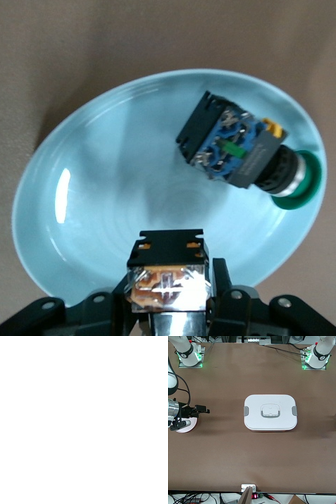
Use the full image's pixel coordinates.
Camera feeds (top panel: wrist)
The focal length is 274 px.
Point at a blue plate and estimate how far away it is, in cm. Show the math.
Pixel: (110, 175)
Edge pixels: (14, 200), (326, 166)
Size in pixels = √((326 − 14)² + (200 − 166)²) = 314 px
Real size ≈ 16.4 cm
Depth = focal length × real size / size in pixels = 274 × 16.4 / 314 = 14.3 cm
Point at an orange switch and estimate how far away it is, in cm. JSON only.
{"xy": [170, 270], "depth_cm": 10.9}
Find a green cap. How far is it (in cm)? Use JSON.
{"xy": [311, 182], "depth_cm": 15.3}
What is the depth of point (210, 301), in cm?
11.5
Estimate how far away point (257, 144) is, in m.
0.130
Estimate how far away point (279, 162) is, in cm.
14.2
